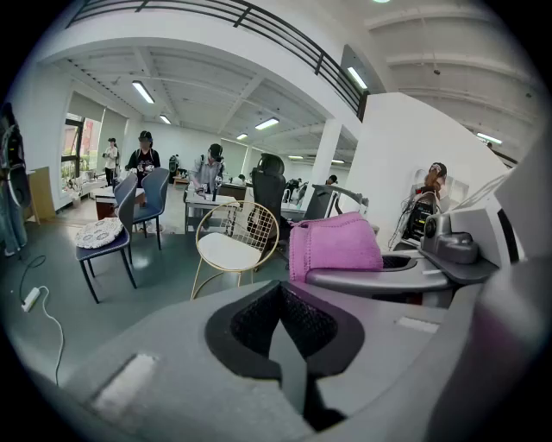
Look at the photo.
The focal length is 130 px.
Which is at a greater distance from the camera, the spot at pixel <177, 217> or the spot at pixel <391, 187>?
The spot at pixel <177, 217>
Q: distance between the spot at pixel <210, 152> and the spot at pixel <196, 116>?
3.71 metres
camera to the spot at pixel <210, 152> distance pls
1.48 metres
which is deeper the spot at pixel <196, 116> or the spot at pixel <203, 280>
The spot at pixel <196, 116>
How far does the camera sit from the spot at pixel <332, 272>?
0.09 metres
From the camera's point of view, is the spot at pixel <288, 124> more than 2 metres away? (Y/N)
Y
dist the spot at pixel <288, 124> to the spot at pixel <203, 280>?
4.27 metres
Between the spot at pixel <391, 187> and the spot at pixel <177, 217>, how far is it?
4.19 metres
